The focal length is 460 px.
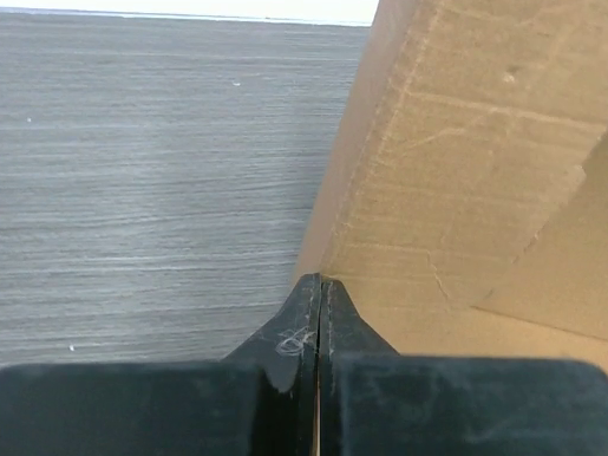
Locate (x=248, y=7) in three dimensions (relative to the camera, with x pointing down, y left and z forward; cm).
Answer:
(-17.6, 4.4, 37.2)

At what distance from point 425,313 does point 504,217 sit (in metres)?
0.042

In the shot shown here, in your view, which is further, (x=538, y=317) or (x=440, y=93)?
(x=538, y=317)

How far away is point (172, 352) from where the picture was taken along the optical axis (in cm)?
22.9

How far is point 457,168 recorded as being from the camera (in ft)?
0.375

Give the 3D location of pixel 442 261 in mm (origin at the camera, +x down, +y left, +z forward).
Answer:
(10, -41, 135)

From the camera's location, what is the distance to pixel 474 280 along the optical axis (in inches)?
5.57

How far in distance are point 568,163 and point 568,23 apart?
0.036 m

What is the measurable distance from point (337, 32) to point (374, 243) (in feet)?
0.941

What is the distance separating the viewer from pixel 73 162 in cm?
28.1

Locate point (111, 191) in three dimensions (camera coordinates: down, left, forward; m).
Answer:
(-0.021, 0.111, 0.272)

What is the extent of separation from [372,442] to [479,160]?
3.72 inches

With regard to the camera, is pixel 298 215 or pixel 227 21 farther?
pixel 227 21

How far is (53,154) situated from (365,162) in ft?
0.780

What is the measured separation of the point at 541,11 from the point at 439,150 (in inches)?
1.39

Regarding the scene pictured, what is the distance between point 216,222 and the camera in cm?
26.9

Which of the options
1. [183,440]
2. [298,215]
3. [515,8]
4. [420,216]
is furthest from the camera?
[298,215]

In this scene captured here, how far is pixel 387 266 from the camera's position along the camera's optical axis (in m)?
0.135

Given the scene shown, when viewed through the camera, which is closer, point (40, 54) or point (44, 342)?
point (44, 342)

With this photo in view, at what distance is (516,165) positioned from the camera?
114 mm

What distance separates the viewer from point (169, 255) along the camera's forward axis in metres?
0.255

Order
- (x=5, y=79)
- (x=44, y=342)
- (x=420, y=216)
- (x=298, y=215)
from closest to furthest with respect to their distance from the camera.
(x=420, y=216) < (x=44, y=342) < (x=298, y=215) < (x=5, y=79)

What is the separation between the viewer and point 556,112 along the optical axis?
4.09 inches
